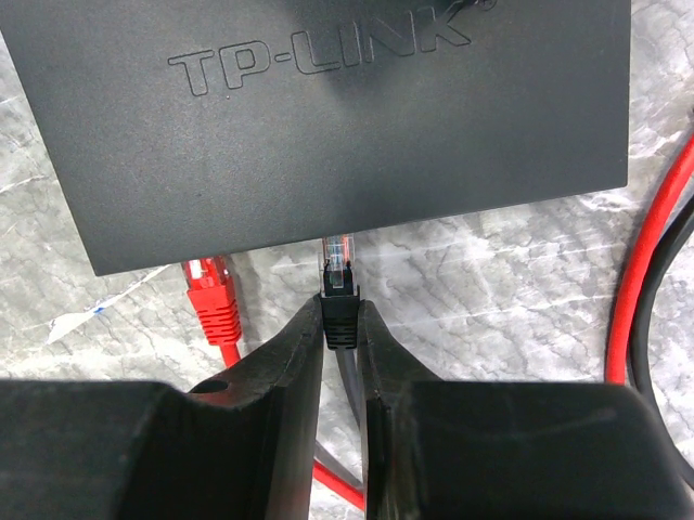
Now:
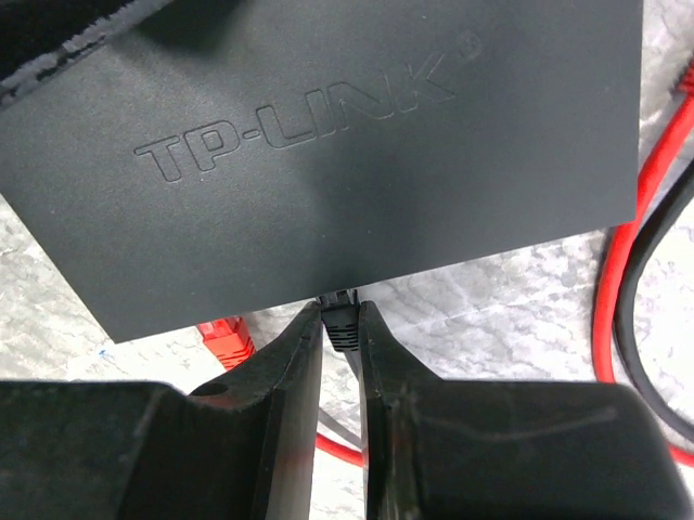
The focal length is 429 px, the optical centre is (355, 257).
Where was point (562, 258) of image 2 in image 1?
[585, 263]
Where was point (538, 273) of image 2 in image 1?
[561, 277]
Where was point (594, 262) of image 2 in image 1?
[614, 272]
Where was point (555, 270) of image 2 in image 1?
[577, 276]
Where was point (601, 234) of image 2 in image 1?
[622, 243]
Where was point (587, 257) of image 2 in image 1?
[607, 266]
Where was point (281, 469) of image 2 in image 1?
on the gripper
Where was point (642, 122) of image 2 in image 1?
[664, 139]
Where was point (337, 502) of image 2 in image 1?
out of view
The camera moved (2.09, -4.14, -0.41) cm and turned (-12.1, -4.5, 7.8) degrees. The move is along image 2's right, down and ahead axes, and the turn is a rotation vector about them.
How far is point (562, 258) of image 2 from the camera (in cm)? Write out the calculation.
Match in image 1: (585, 263)
Lens distortion: small
Corrected for the turn = (585, 263) rotated by (12.1, 4.5, -7.8) degrees = (630, 133)
Shift in y = 133 - 258 = -125 px
Pixels from centre = 133 - 257 = -124 px
Depth = (focal length * move down - pixels from centre * move ahead) / shift = (429 * (-4.14) - (-124) * (-0.41)) / (-125) = (-1776.06 - 50.84) / (-125) = -1826.9 / (-125) = 14.6 cm
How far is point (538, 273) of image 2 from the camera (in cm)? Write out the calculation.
Match in image 1: (561, 277)
Lens distortion: small
Corrected for the turn = (561, 277) rotated by (12.1, 4.5, -7.8) degrees = (603, 152)
Shift in y = 152 - 273 = -121 px
Pixels from centre = 152 - 257 = -105 px
Depth = (focal length * move down - pixels from centre * move ahead) / shift = (429 * (-4.14) - (-105) * (-0.41)) / (-121) = (-1776.06 - 43.05) / (-121) = -1819.11 / (-121) = 15.0 cm
